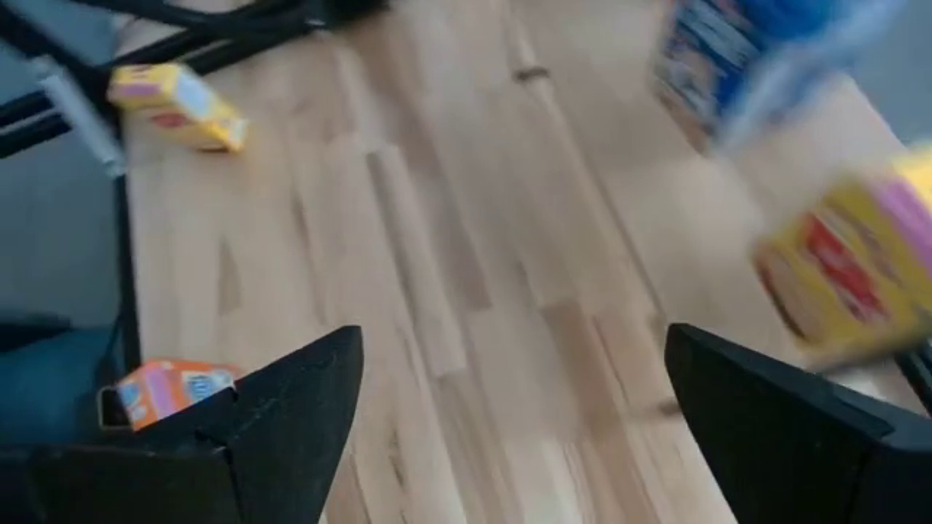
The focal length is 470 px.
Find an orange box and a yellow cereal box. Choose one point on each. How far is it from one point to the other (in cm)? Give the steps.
Orange box: at (169, 383), depth ~ 39.6 cm
Yellow cereal box: at (160, 92), depth ~ 49.3 cm
Offset across the image ~ 29.1 cm
Depth offset = 49.3 - 39.6 = 9.7 cm
Distance = sqrt(offset across the image**2 + depth offset**2) = sqrt(29.1**2 + 9.7**2) = 30.7 cm
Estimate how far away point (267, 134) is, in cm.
60.9
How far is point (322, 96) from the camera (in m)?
0.612
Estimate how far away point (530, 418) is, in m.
0.452
